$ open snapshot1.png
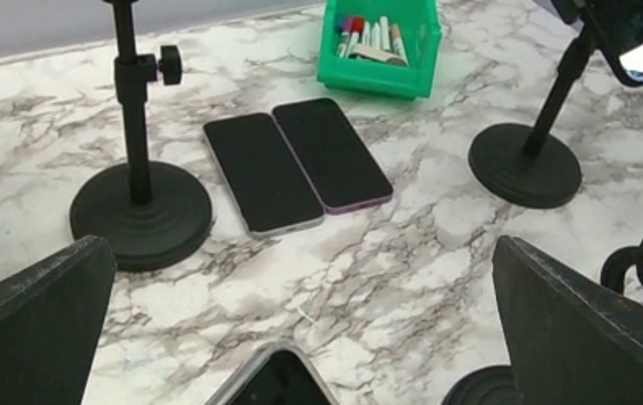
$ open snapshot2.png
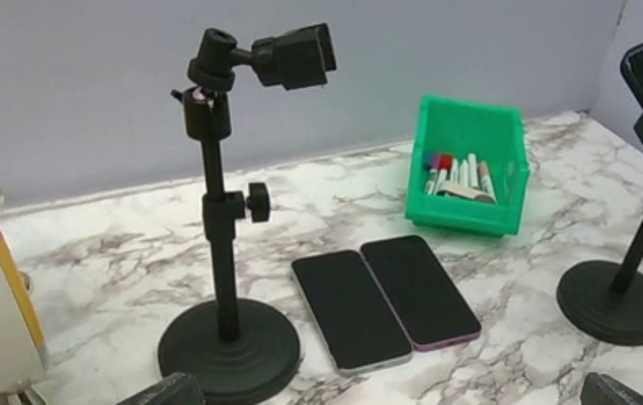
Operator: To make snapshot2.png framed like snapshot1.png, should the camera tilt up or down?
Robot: Down
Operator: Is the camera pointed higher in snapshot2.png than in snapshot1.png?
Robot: Yes
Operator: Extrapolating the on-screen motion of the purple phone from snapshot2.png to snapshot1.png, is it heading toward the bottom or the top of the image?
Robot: The top
